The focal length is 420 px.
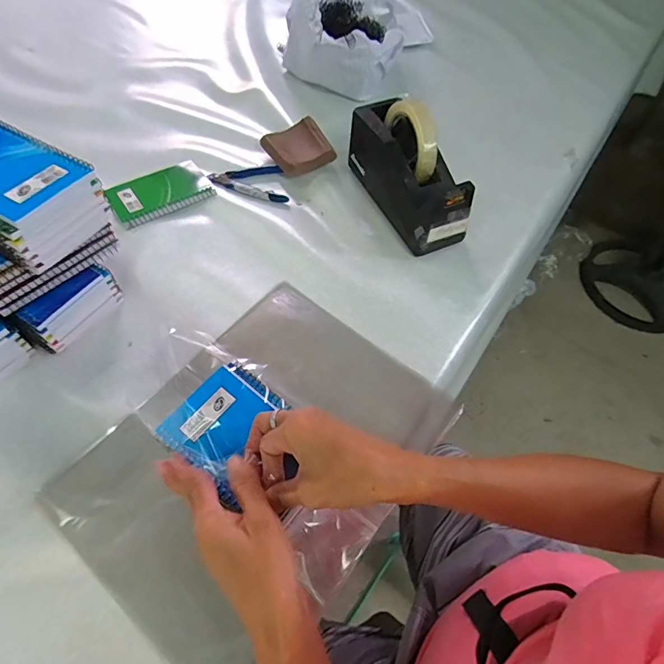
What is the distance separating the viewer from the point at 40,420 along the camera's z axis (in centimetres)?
42.1

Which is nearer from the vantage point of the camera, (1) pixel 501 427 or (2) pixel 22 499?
(2) pixel 22 499

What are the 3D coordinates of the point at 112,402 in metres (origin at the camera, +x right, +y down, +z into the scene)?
(-0.224, 0.072, 0.431)

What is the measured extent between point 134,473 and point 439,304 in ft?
1.216

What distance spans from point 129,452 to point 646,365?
1709 mm

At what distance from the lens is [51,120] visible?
657 mm

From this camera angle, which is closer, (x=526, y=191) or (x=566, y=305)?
(x=526, y=191)

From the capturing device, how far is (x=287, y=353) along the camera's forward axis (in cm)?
47.3

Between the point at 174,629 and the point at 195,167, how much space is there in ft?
1.804

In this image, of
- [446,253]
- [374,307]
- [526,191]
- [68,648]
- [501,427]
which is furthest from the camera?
[501,427]

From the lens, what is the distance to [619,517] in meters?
0.314

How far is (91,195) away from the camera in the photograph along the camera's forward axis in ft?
1.253

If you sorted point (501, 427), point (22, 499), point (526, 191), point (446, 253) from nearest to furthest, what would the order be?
point (22, 499)
point (446, 253)
point (526, 191)
point (501, 427)

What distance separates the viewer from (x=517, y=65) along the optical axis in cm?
77.1

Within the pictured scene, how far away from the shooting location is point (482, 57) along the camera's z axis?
2.668 feet

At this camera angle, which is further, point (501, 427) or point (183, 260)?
point (501, 427)

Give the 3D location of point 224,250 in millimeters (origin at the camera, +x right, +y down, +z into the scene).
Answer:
(-139, -104, 544)

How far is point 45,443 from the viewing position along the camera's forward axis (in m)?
0.407

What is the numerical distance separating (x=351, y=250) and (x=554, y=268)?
1.163 metres

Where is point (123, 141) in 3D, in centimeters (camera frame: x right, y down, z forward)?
(-31.7, -29.0, 64.3)

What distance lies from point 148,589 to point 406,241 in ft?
1.518

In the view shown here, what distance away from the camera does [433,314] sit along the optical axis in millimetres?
502

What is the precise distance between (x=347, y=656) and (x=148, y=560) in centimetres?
26.7
